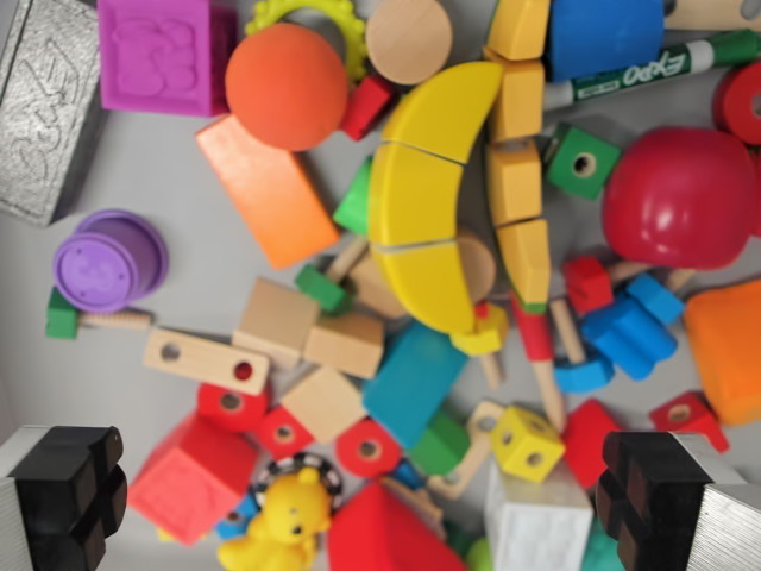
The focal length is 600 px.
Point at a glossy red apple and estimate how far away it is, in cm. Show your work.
Position in the image: (680, 196)
Endpoints: (679, 268), (685, 127)
Span in pixels = √((685 − 679)² + (268 − 127)²) = 141 px
Real span ≈ 7.3 cm
Depth = focal length × real span / span in pixels = 600 × 7.3 / 141 = 31.1 cm
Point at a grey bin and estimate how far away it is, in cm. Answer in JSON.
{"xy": [178, 274], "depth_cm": 38.9}
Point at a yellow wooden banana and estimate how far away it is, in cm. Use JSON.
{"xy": [431, 196], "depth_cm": 30.3}
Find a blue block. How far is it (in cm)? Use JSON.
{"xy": [414, 383], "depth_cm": 37.1}
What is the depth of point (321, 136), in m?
0.306
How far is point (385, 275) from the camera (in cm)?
31.2
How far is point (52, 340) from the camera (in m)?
0.402
